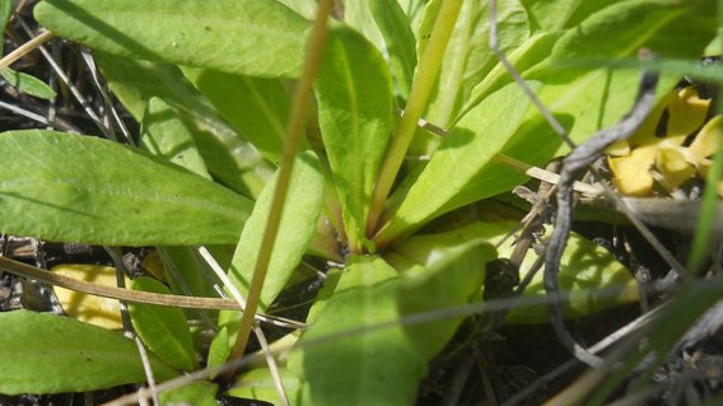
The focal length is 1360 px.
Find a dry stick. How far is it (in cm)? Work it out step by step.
Location: (568, 205)
Endpoints: (558, 337), (647, 70)
Size in the image = sqrt((647 - 558)^2 + (337 - 70)^2) = 281 px
True size ≈ 3.8 cm
Depth = focal length * true size / size in the image = 1360 * 3.8 / 281 = 18.4 cm
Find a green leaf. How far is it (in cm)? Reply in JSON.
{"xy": [71, 191], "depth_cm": 20.6}
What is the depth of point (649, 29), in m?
0.19
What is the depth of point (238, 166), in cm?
23.6
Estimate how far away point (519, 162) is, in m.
0.21
